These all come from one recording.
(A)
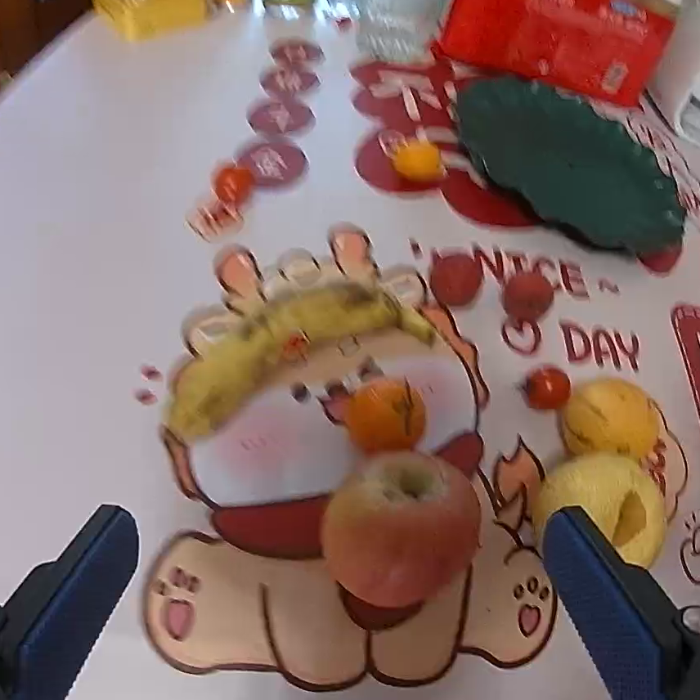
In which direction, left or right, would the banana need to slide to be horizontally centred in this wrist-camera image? Right.
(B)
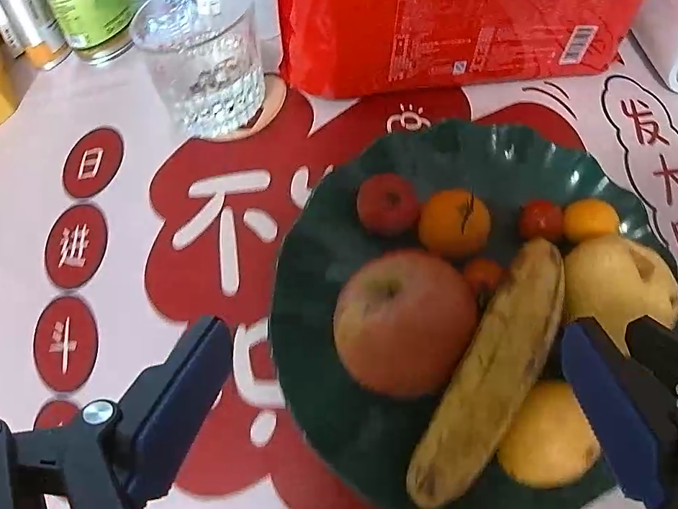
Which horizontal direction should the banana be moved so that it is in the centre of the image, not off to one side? Left.
